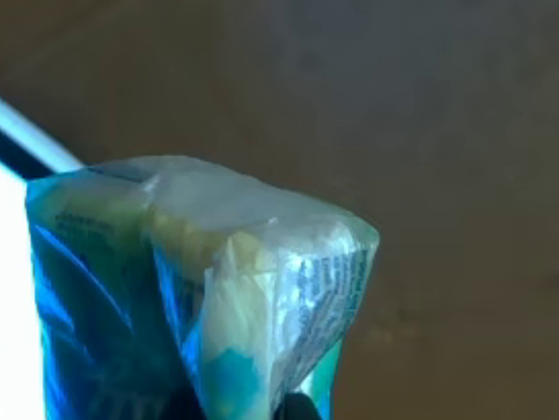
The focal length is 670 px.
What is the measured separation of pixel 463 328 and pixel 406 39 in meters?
0.101

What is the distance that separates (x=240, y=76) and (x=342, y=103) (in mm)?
34

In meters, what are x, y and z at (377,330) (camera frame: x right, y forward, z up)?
(0.035, 0.240, -0.043)

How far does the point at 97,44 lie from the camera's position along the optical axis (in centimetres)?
21.9

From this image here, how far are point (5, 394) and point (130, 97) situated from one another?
11.5 centimetres

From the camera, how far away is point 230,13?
20.2cm

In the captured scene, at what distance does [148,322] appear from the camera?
0.092 metres

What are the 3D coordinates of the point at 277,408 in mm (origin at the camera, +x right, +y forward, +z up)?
(0, 86, -25)

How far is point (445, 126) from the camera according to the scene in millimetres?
199

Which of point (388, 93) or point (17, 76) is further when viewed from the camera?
point (17, 76)

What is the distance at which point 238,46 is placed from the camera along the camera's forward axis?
0.206 m

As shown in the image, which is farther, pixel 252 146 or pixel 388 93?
pixel 252 146

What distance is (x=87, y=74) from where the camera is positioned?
0.225m

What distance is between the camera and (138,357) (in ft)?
0.310

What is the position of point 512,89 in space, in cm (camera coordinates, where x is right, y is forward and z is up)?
(6.6, 18.9, 3.4)

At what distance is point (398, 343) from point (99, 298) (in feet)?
0.535

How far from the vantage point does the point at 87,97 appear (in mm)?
229

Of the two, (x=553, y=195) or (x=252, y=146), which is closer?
(x=553, y=195)

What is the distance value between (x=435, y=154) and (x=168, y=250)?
135mm

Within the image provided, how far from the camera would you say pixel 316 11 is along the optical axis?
0.638 ft

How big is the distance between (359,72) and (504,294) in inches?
3.40
